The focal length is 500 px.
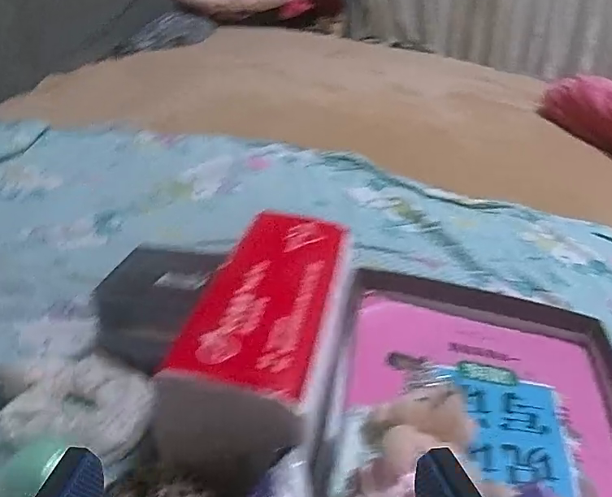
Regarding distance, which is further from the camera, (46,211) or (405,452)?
(46,211)

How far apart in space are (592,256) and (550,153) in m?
0.408

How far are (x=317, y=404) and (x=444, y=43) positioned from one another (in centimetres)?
284.7

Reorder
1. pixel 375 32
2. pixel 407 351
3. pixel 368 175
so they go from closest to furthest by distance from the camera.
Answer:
pixel 407 351 < pixel 368 175 < pixel 375 32

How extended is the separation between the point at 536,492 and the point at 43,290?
0.397m

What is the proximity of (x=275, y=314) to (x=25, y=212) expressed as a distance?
1.274 feet

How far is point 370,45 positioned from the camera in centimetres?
167.7

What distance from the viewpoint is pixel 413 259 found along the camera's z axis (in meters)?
0.494

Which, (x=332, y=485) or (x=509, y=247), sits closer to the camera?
(x=332, y=485)

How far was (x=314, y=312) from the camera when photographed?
0.267 m

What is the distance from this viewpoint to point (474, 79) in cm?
141.9

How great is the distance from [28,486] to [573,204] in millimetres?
752

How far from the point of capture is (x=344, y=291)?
325 mm

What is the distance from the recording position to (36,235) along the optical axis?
0.459 meters

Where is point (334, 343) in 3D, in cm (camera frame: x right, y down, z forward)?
(1.7, 5.7, 29.8)

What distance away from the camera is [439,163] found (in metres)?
0.723

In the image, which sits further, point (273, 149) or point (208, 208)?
point (273, 149)

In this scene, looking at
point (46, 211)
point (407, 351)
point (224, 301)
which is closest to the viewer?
point (224, 301)

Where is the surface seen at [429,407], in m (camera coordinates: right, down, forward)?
(0.063, 0.077, 0.236)

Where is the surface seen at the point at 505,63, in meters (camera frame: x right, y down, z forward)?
(1.169, -1.111, 2.651)

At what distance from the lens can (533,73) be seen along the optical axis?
2.657m

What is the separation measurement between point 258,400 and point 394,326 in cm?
18.9

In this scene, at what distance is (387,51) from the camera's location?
161.8cm
